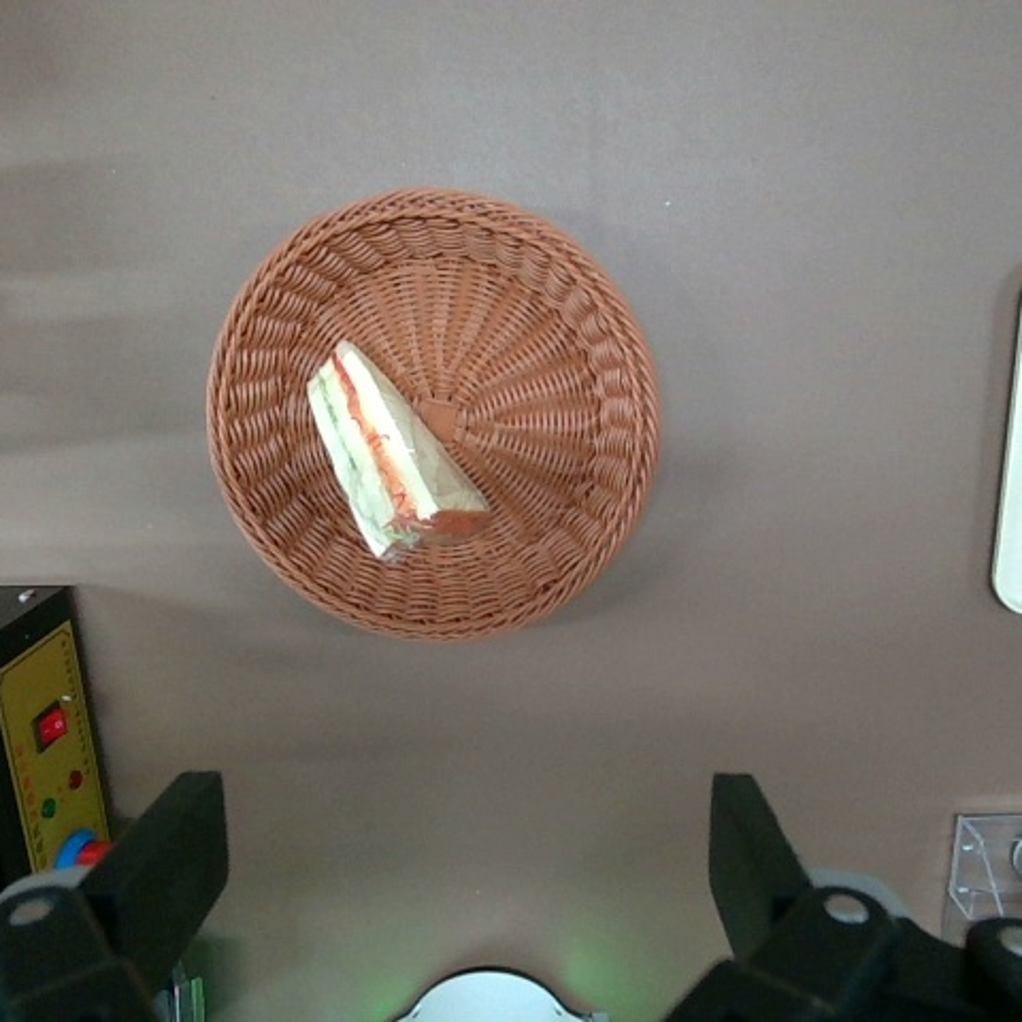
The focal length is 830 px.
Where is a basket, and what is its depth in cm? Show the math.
Pixel: (480, 309)
Edges: (209, 415), (656, 415)
Span in the image = 656 - 209 = 447 px
Real span ≈ 28.8 cm
Distance = focal length × real span / span in the image = 830 × 28.8 / 447 = 53.5 cm
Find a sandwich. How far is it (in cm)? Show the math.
Pixel: (409, 495)
Edges: (343, 488), (423, 424)
Span in the image = √((423 - 343)² + (488 - 424)²) = 102 px
Real span ≈ 6.4 cm
Distance = focal length × real span / span in the image = 830 × 6.4 / 102 = 52.1 cm
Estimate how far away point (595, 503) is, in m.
0.571
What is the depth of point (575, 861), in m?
0.687
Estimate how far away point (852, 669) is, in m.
0.642
